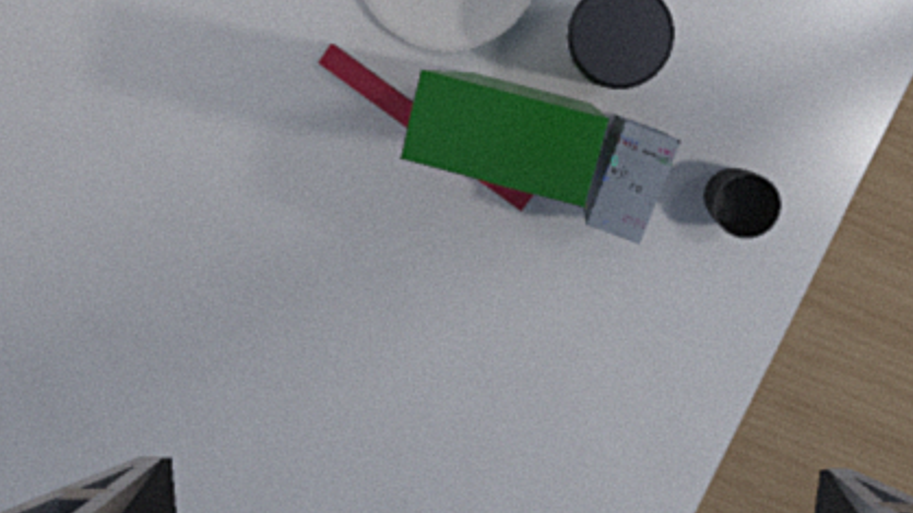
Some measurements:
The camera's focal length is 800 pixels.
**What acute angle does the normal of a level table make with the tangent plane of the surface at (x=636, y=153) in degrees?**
90 deg.

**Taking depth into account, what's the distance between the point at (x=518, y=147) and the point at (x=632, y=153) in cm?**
16.2 centimetres.

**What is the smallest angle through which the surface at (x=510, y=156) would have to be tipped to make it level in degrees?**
0 deg.

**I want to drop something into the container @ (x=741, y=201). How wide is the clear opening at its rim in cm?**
4.9 centimetres.

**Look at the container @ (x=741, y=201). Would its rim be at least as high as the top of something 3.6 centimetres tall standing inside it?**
Yep.

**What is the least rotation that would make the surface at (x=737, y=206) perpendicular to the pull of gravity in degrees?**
1 deg.

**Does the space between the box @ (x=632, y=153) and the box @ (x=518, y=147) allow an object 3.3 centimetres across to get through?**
Nope.

